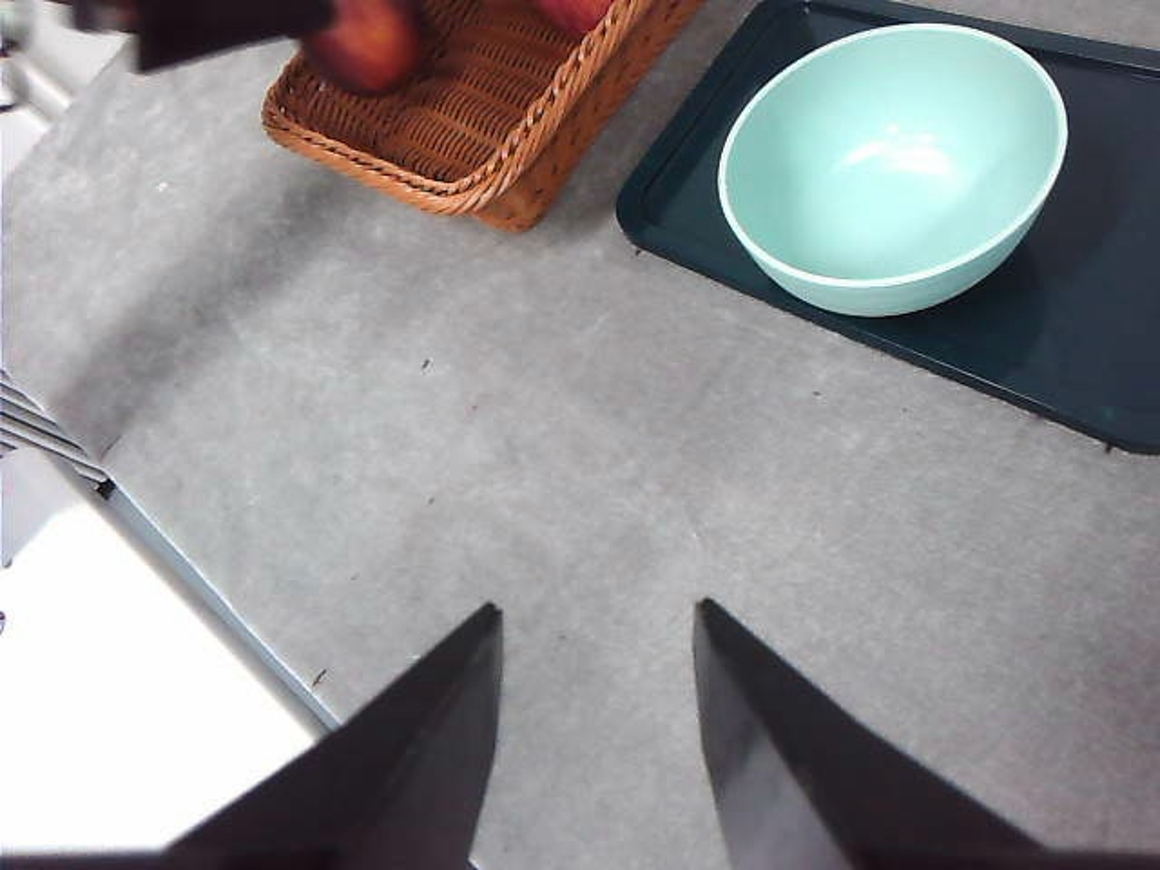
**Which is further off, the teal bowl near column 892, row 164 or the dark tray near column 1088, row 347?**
the teal bowl

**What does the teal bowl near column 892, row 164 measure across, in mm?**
116 millimetres

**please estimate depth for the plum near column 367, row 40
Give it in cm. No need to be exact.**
40 centimetres

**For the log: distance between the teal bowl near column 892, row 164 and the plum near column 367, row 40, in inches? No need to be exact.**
10 inches

